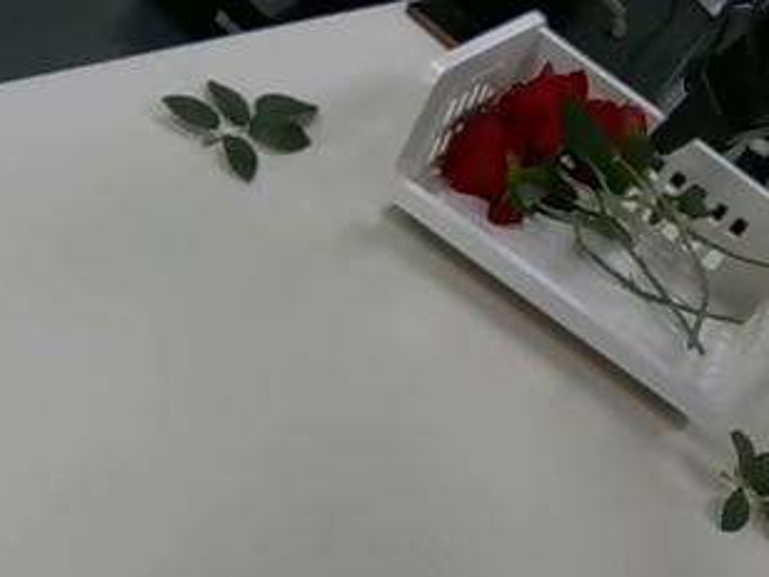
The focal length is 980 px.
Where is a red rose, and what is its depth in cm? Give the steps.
Location: (478, 153)
Edge pixels: (468, 192), (490, 112)
Size in the image = sqrt((490 - 468)**2 + (192 - 112)**2) = 83 px
Physical size ~ 7.0 cm
Depth = focal length * physical size / size in the image = 980 * 7.0 / 83 = 82.7 cm
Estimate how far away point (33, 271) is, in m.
0.587
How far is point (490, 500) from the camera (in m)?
0.647
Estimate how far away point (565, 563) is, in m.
0.642
